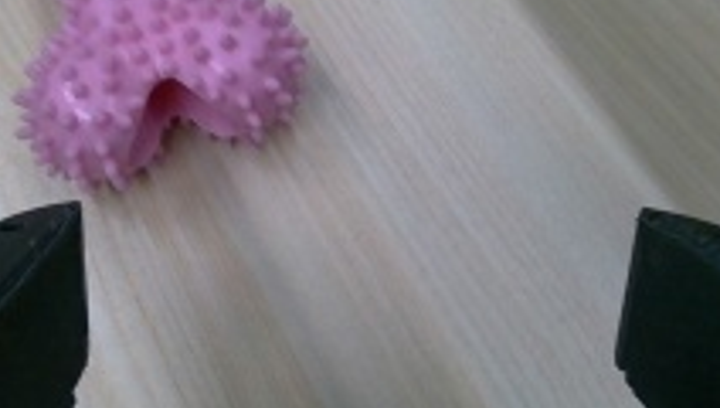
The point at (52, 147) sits 136 millimetres from the camera.
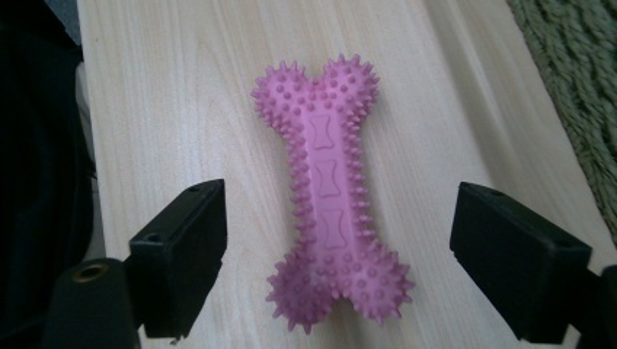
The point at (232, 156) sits 165 millimetres from the camera.
